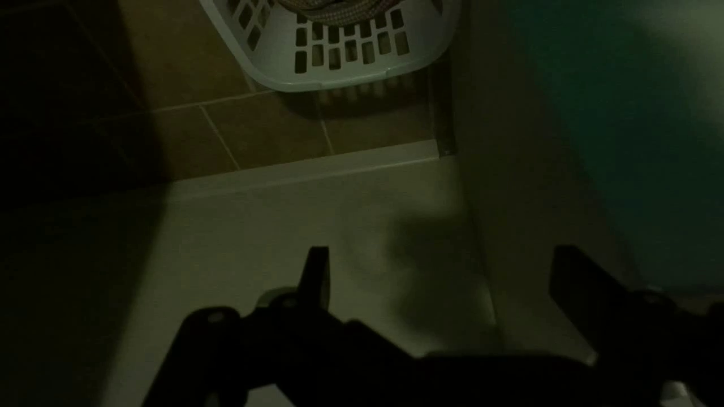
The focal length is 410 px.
Query: Estimate how far from the lens pixel [323, 277] is. In cm, please. Reply in plain English.
Result: I'd say 13.5 cm.
